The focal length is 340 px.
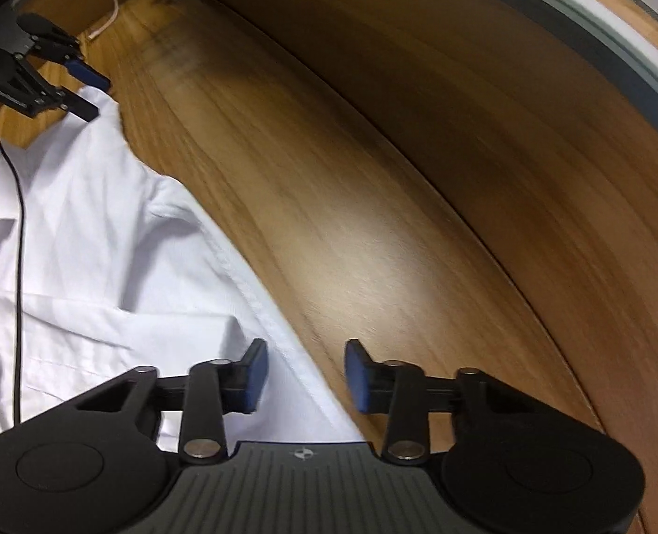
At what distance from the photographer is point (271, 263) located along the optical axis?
0.629 ft

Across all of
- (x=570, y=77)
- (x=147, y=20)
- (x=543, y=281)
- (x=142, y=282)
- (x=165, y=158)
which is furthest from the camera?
(x=147, y=20)

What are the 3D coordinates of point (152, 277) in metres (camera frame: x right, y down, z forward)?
(-0.103, 0.006, 0.185)

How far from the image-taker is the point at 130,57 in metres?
0.301

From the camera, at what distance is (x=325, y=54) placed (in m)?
0.205

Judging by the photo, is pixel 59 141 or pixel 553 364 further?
pixel 59 141

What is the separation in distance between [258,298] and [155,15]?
43.4cm

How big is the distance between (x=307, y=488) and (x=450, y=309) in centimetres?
13.9

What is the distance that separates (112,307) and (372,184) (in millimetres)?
169

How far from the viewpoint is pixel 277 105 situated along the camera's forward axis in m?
0.231

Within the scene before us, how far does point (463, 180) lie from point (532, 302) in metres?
0.073

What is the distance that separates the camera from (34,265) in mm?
202

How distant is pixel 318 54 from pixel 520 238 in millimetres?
179

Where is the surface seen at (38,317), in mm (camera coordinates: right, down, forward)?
(-208, 37, 184)

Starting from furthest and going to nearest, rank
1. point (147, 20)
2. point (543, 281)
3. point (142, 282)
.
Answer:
point (147, 20)
point (142, 282)
point (543, 281)

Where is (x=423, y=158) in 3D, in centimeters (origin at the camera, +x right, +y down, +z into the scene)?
(5.4, -6.2, 18.7)

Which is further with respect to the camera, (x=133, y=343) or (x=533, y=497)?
(x=133, y=343)

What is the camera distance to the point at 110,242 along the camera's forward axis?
0.187 m

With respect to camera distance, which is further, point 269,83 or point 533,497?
point 269,83

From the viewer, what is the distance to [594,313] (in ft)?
0.383

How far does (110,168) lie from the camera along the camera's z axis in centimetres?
20.6

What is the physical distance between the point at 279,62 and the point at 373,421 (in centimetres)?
26.6

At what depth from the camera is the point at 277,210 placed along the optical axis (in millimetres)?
202
